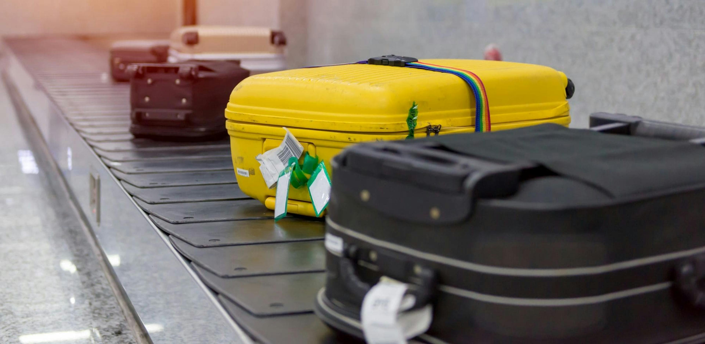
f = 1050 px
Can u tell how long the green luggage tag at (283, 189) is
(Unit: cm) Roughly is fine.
14 cm

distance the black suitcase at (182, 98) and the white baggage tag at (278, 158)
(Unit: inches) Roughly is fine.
42 in

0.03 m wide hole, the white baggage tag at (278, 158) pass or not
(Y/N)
N

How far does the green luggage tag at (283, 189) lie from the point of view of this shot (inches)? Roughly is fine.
85 in

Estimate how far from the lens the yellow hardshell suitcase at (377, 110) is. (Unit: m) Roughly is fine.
2.04 m

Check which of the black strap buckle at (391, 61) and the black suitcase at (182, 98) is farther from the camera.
the black suitcase

